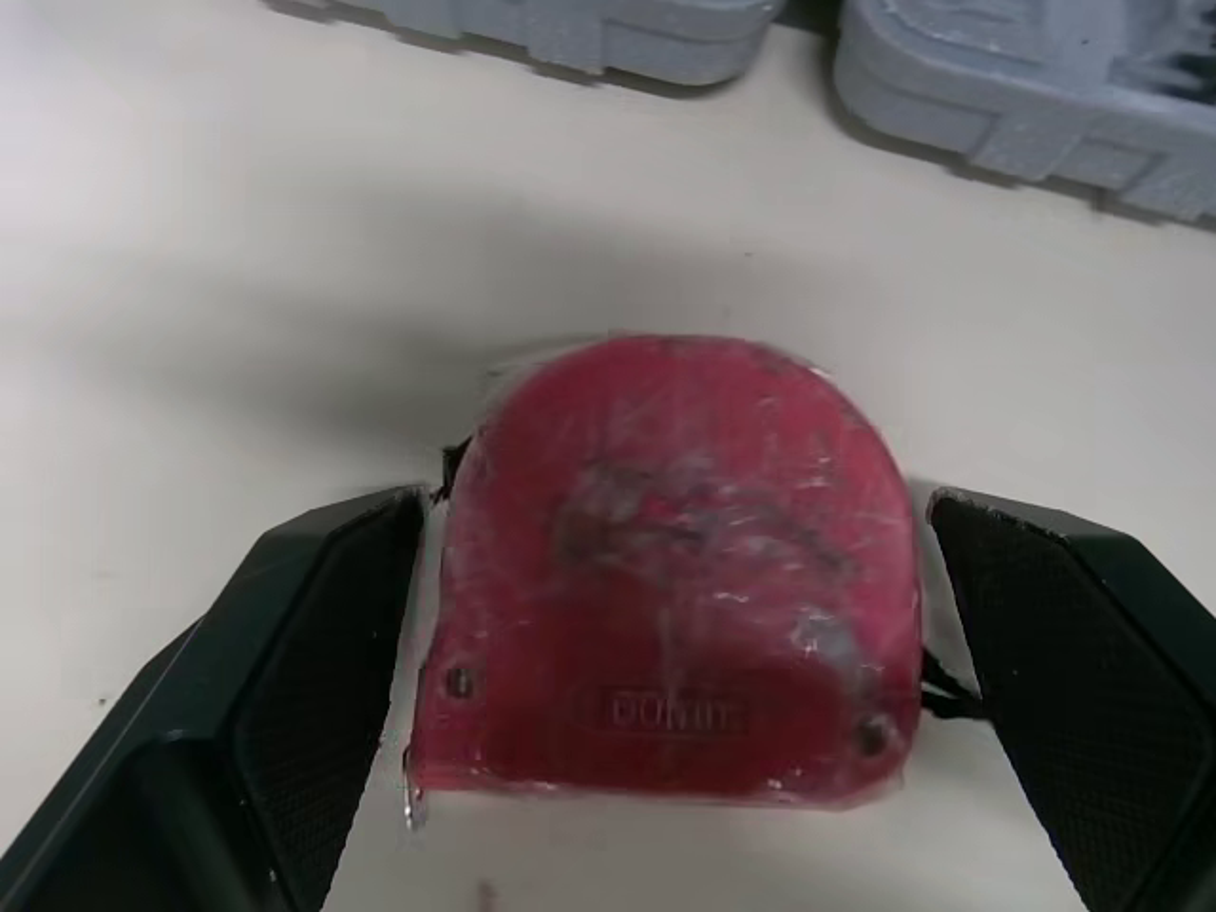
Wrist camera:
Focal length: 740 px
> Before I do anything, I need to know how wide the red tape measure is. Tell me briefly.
Approximately 5.3 centimeters.
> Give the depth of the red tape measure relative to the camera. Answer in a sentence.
It's 8.0 centimeters away.
